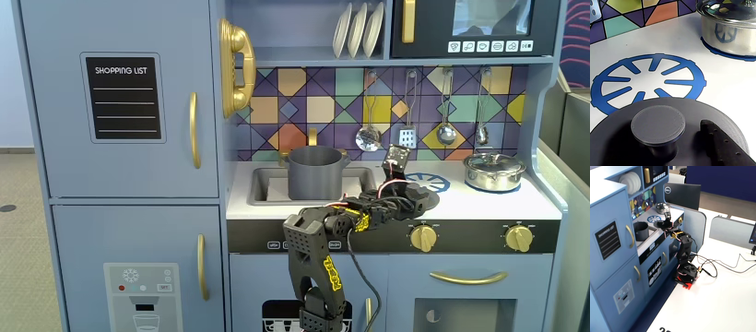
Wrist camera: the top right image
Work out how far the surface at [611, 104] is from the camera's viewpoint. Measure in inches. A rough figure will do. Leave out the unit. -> 7
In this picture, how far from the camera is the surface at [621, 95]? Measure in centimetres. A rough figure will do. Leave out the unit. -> 18
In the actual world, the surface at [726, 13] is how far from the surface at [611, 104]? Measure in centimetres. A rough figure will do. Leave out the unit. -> 13
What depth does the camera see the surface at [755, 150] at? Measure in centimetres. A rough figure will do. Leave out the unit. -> 12
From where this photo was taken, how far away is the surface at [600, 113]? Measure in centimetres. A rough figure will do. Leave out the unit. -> 16
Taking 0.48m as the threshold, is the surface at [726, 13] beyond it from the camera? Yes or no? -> no
